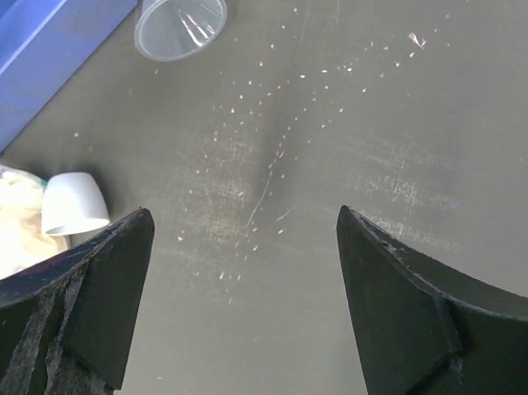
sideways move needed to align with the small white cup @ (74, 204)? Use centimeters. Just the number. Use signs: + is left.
11.8
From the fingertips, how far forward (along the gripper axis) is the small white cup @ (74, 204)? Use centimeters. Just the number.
7.6
